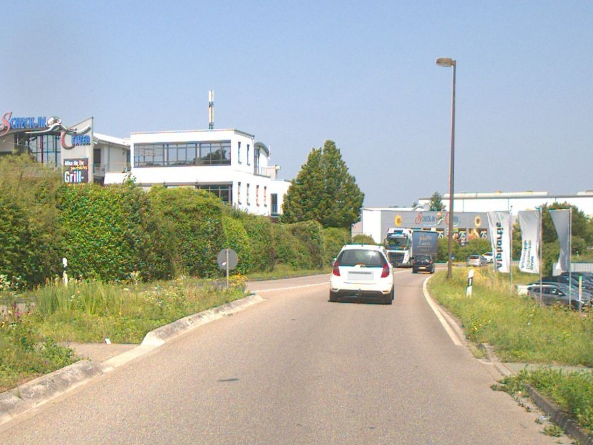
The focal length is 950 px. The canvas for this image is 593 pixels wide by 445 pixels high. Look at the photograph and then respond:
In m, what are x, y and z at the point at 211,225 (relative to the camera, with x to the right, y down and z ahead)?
(-3.84, 0.12, 42.63)

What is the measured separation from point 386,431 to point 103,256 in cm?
2599

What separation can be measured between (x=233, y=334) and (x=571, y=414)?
7.86m

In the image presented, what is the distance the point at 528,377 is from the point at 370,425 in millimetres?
3309

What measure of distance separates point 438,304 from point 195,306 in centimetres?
824

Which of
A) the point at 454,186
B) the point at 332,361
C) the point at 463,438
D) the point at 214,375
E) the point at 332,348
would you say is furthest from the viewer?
the point at 454,186

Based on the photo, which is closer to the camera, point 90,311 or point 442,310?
point 90,311

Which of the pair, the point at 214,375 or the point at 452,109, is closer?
the point at 214,375

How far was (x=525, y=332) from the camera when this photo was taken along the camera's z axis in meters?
14.7

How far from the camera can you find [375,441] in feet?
24.8

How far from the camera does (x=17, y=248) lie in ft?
90.5

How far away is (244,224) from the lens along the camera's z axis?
163 ft

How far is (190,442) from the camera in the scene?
7507 millimetres

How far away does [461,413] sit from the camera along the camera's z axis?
895cm

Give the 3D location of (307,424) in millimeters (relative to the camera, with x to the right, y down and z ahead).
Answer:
(98, 1693, 8350)

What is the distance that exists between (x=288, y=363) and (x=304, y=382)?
5.73ft

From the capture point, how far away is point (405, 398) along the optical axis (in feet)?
32.0

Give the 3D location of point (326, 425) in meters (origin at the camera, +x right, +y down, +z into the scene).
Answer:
(0.26, 1.68, 8.28)

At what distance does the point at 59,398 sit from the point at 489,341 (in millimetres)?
7771

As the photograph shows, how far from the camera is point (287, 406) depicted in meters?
9.17

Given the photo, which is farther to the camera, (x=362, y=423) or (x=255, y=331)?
(x=255, y=331)

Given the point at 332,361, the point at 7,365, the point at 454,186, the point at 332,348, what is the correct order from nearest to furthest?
the point at 7,365
the point at 332,361
the point at 332,348
the point at 454,186

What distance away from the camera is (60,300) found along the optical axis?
56.7 ft
